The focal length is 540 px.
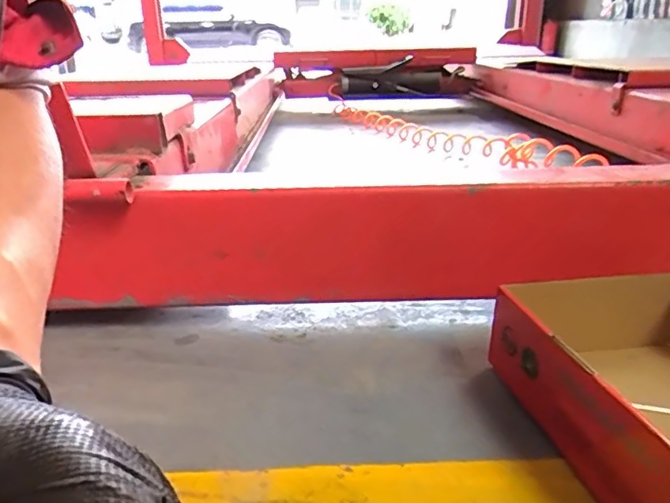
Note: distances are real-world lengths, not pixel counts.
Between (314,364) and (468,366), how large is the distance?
17.0cm

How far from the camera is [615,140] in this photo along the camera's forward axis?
1.320 metres

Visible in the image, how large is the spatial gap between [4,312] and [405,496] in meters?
0.325

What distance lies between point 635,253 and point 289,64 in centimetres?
181.6

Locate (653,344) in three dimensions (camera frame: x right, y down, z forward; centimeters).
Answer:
(36.1, 10.5, 61.1)

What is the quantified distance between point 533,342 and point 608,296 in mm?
173

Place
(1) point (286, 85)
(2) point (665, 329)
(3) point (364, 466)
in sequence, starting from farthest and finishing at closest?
(1) point (286, 85) → (2) point (665, 329) → (3) point (364, 466)

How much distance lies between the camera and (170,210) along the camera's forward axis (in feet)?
2.086

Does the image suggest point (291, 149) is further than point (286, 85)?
No

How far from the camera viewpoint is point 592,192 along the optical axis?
24.32 inches

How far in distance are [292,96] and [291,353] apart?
72.95 inches

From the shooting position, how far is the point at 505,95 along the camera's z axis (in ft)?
6.558

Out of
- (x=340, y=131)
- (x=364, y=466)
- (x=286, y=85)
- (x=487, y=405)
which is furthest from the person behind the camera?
(x=286, y=85)

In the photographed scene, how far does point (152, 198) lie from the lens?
0.632 m

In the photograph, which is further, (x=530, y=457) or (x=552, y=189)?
(x=552, y=189)

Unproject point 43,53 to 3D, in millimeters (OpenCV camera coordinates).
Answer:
(-162, -110, 300)

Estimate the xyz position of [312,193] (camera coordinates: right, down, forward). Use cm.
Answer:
(-2.6, -6.6, 61.0)

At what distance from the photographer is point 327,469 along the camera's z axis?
1.485 ft

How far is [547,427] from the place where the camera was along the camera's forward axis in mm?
476

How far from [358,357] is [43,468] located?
1.590 ft

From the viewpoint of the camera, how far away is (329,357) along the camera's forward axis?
615 mm

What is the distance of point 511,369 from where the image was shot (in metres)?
0.538

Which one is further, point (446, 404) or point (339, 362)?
point (339, 362)
